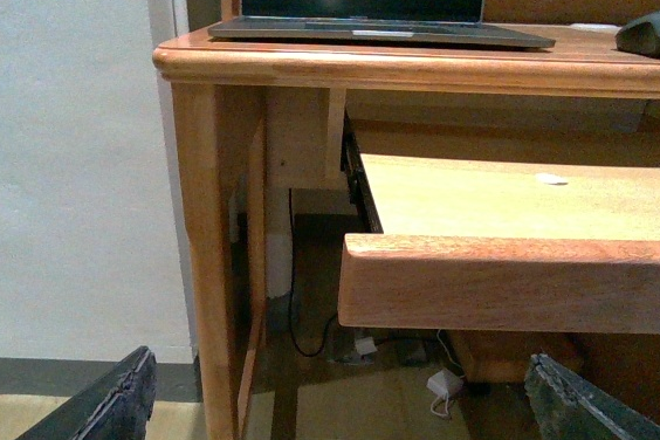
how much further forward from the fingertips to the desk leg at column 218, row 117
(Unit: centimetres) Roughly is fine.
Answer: Roughly 34 cm.
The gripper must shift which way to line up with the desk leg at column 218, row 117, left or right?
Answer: My answer: left.
